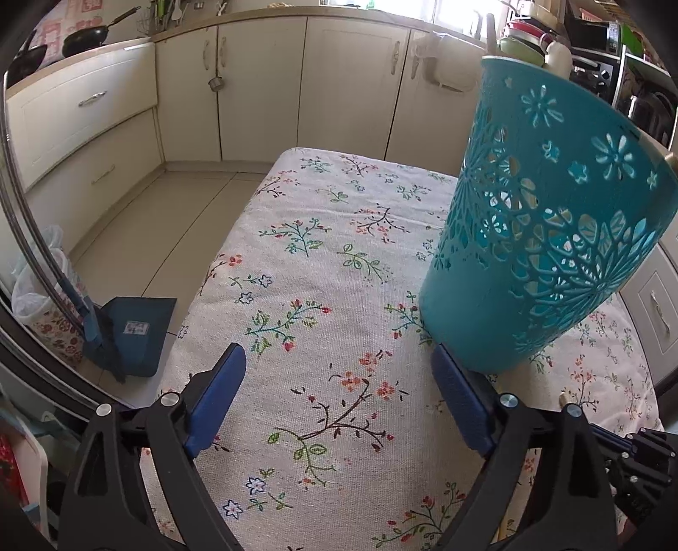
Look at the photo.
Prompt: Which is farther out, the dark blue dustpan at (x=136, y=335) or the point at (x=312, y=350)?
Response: The dark blue dustpan at (x=136, y=335)

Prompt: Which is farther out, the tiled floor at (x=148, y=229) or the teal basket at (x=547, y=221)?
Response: The tiled floor

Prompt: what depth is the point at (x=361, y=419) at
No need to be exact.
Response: 12 centimetres

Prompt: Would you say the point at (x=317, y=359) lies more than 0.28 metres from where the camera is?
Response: No

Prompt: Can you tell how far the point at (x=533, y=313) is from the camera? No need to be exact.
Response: 9 centimetres

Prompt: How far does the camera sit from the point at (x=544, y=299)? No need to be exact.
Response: 8 centimetres

